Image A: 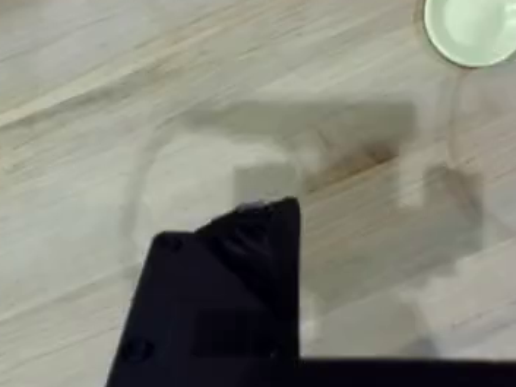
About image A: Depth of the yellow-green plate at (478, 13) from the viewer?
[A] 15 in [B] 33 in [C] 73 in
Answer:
[A] 15 in
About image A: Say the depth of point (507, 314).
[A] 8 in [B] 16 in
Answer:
[B] 16 in
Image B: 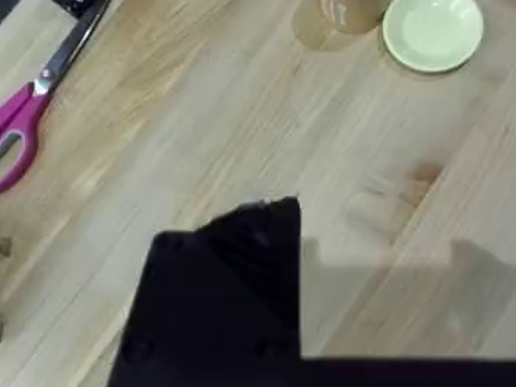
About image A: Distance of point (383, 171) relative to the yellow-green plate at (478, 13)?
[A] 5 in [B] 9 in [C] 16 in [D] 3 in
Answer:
[A] 5 in
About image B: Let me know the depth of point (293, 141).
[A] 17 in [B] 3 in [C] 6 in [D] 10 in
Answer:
[A] 17 in
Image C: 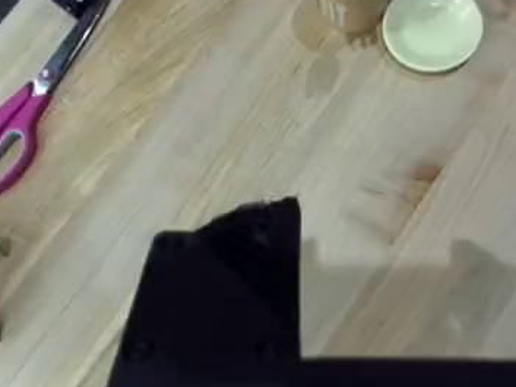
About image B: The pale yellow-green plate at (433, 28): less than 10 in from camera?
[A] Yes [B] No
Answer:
[B] No
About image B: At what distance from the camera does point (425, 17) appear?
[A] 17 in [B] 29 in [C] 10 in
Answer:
[A] 17 in
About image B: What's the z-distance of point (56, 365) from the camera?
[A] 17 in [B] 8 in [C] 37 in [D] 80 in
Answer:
[A] 17 in
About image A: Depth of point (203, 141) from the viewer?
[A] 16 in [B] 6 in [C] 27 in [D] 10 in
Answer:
[A] 16 in
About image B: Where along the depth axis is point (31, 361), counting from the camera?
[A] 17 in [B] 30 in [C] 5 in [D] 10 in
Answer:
[A] 17 in
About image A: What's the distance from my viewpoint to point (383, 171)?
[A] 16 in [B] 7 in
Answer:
[A] 16 in
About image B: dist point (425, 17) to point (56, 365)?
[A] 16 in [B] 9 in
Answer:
[A] 16 in
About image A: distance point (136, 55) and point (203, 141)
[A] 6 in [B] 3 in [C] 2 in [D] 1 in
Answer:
[B] 3 in
